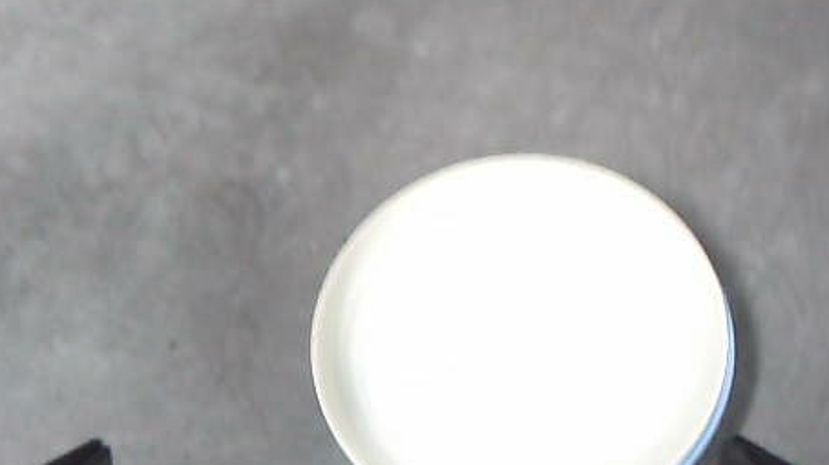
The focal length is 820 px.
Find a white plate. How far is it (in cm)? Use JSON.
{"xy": [523, 329], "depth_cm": 43.2}
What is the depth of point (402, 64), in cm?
56.9
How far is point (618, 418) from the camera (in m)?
0.394
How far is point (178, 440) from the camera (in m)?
0.454
